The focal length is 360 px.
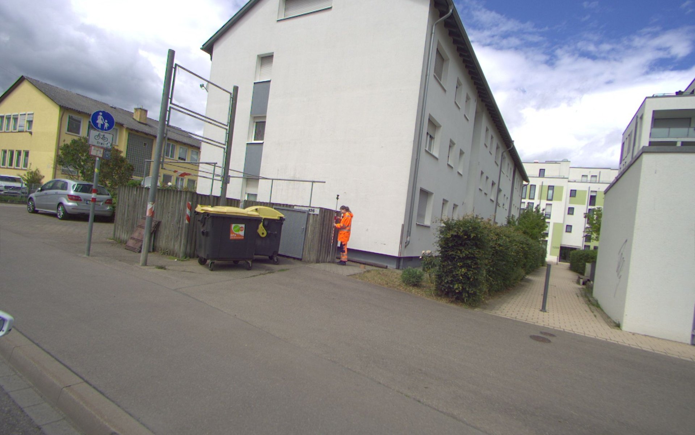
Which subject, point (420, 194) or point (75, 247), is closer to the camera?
point (75, 247)

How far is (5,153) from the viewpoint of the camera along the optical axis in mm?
34371

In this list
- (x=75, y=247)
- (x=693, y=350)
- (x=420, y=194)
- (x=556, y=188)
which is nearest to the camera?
(x=693, y=350)

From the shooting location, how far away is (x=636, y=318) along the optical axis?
7.37 metres

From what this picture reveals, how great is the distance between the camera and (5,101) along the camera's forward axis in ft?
115

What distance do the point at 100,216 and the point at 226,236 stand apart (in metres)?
10.3

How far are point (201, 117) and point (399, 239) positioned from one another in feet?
23.9

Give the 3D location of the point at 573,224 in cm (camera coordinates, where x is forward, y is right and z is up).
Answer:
(5900, 3706, 50)

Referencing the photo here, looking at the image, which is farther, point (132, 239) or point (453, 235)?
point (132, 239)

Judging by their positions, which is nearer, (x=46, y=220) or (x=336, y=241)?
(x=336, y=241)

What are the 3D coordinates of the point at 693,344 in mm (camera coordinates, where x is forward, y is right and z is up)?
(6932, 6690, -2193)

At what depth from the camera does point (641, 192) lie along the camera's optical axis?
7.49m

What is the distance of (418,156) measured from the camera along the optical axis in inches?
502

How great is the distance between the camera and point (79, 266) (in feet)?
22.0

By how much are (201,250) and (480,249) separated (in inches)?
245

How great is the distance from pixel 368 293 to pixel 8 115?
1764 inches

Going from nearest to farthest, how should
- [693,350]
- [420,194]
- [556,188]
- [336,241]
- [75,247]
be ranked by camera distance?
[693,350]
[75,247]
[336,241]
[420,194]
[556,188]

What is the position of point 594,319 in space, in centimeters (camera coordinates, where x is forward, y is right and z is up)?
(848, 582, -211)

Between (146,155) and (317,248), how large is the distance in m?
33.4

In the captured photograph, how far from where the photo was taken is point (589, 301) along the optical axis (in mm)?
11968

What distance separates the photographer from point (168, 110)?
7.18m

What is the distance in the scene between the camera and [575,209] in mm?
59031

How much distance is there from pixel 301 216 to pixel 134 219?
178 inches
